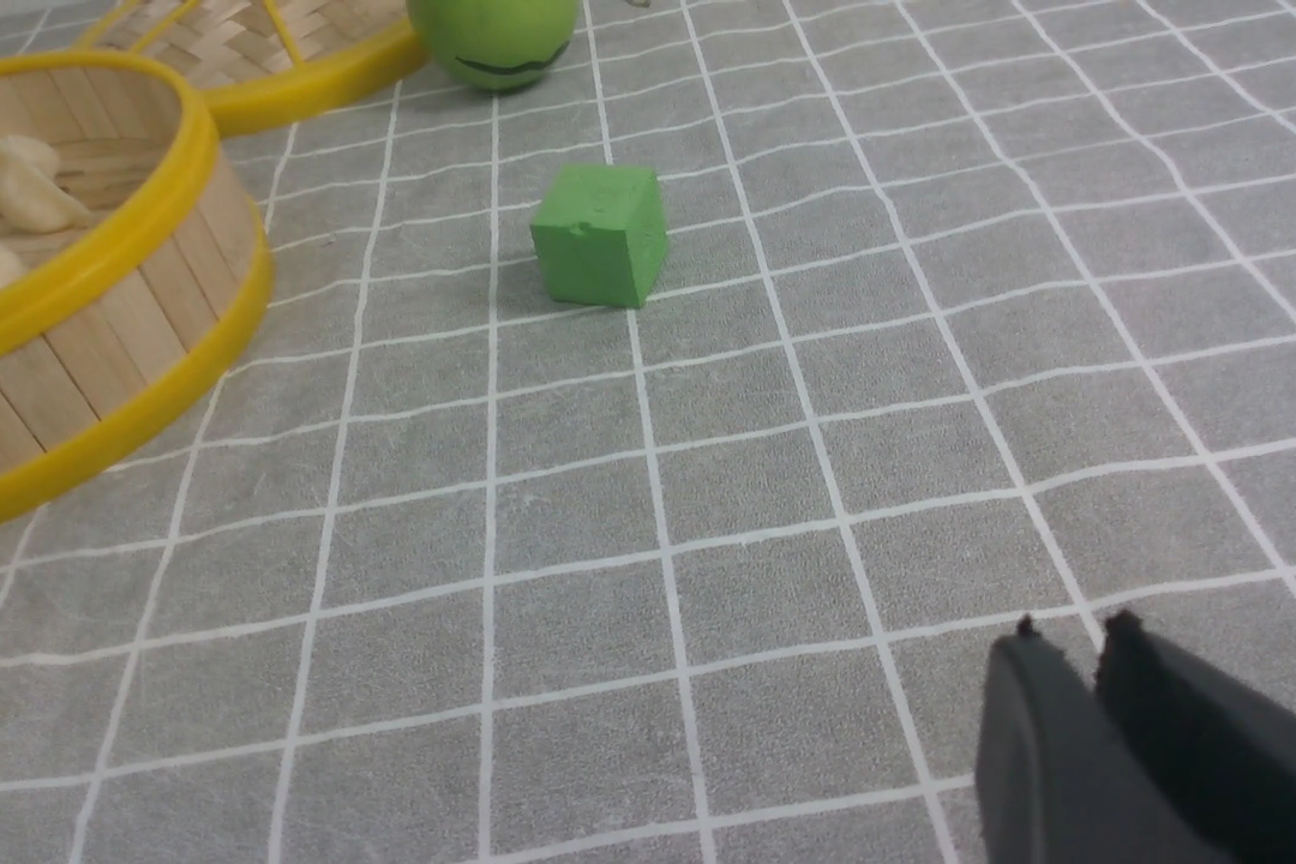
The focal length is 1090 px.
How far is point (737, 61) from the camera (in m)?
0.498
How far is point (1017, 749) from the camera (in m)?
0.101
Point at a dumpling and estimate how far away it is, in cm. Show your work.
Position in the image: (36, 205)
Opposite edges: (5, 219), (51, 179)
Size in pixels = sqrt((51 - 5)^2 + (219 - 179)^2) = 61 px
Real size: about 2.4 cm
Depth = focal length * real size / size in pixels = 1090 * 2.4 / 61 = 42.9 cm
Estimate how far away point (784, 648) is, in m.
0.269
